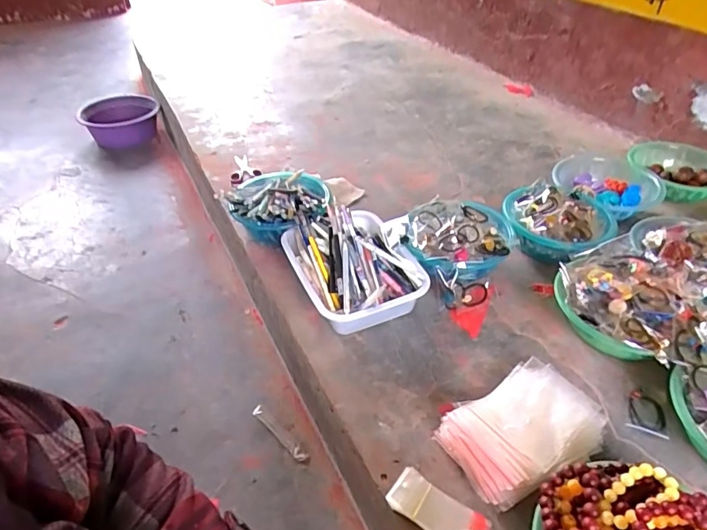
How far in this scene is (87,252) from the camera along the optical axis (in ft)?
4.708

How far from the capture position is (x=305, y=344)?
2.902ft

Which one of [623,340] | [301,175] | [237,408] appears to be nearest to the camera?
[623,340]

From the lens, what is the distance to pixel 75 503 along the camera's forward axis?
0.817 ft

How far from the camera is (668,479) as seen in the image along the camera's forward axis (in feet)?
1.748

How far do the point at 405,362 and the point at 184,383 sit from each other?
515 mm

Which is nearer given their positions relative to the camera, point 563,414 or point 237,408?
point 563,414

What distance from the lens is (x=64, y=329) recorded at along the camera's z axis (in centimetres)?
119.3

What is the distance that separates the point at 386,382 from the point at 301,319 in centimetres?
21.0

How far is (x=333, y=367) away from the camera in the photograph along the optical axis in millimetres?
838

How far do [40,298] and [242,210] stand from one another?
2.224 ft

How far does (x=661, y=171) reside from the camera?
125.1 cm

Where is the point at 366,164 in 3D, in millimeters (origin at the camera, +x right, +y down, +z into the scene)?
(34, -266, 1300)

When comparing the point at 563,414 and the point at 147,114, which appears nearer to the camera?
the point at 563,414

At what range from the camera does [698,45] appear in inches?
47.62

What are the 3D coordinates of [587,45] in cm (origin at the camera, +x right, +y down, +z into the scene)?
(71.7, -67.2, 150.1)

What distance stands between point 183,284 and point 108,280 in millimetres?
227

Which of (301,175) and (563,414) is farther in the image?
(301,175)

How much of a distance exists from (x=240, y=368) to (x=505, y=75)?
139.8 cm

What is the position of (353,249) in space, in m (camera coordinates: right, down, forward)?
(-0.001, -0.029, 0.893)

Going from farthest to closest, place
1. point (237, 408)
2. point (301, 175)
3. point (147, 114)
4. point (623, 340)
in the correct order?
point (147, 114), point (301, 175), point (237, 408), point (623, 340)

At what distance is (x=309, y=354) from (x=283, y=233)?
0.934 ft

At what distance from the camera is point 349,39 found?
7.292 feet
